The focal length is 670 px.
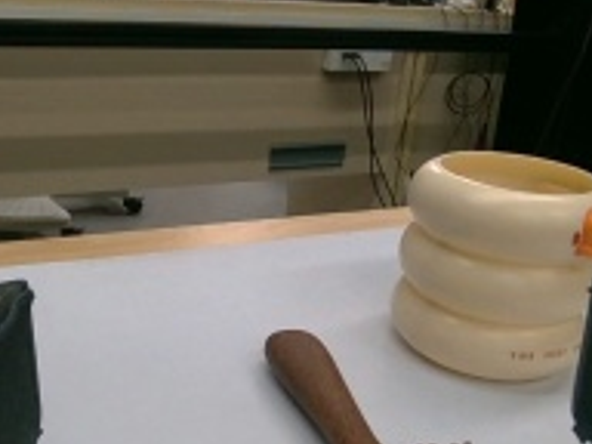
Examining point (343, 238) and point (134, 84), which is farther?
point (134, 84)

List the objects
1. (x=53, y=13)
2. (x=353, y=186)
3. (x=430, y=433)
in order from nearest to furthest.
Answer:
(x=430, y=433) → (x=53, y=13) → (x=353, y=186)

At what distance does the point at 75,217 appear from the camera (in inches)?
83.60

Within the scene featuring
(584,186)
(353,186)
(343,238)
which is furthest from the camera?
(353,186)

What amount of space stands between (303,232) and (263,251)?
0.088 m

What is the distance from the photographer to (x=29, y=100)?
136.6 cm

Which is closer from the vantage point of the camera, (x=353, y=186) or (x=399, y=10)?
(x=399, y=10)

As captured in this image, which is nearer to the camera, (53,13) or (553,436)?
(553,436)

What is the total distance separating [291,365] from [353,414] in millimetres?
44

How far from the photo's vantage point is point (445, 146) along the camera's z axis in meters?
1.876

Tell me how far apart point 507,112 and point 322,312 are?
131.4 cm

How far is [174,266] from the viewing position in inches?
17.68

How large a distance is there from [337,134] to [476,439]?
4.774ft

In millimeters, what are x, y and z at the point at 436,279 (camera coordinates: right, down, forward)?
(69, 29, 340)

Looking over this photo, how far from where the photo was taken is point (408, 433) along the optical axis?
11.87 inches

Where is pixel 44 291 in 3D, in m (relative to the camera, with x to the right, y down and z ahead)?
(-0.154, 0.042, 0.396)

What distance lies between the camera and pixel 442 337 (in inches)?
13.59

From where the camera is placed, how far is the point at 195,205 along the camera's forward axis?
7.641 ft

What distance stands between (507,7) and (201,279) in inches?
61.56

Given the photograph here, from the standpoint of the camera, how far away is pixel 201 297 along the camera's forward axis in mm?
410

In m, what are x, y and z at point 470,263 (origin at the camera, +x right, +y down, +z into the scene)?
(0.083, 0.021, 0.330)

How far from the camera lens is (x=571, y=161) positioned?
1566 mm

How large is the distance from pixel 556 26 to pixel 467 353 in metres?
1.348
